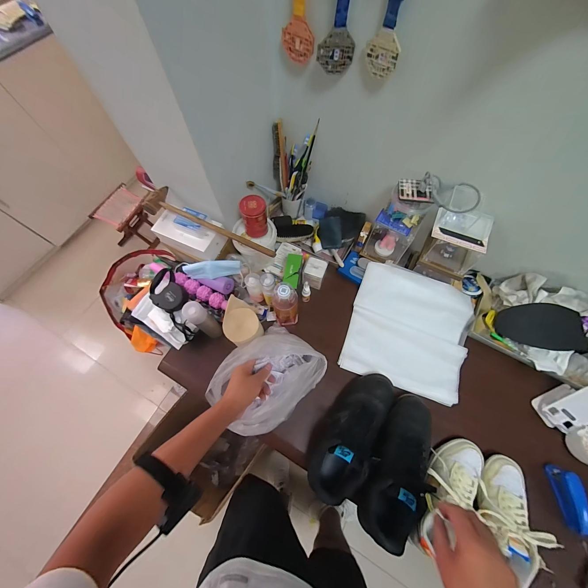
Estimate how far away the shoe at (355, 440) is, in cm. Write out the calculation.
Edges: (372, 374), (326, 505)
True size across the line of sight ≈ 32.5 cm
Size in pixels = √((372 − 326)² + (505 − 374)²) = 139 px
Focal length ≈ 260 px
Depth = focal length × true size ÷ size in pixels = 260 × 32.5 ÷ 139 = 60.8 cm
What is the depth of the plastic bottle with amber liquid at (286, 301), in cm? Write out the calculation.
Edges: (284, 282), (284, 326)
True size across the line of sight ≈ 11.7 cm
Size in pixels = 326 − 282 = 44 px
Depth = focal length × true size ÷ size in pixels = 260 × 11.7 ÷ 44 = 69.1 cm
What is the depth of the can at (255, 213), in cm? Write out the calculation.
Edges: (251, 194), (255, 238)
True size across the line of sight ≈ 12.1 cm
Size in pixels = √((255 − 251)² + (238 − 194)²) = 44 px
Depth = focal length × true size ÷ size in pixels = 260 × 12.1 ÷ 44 = 71.5 cm
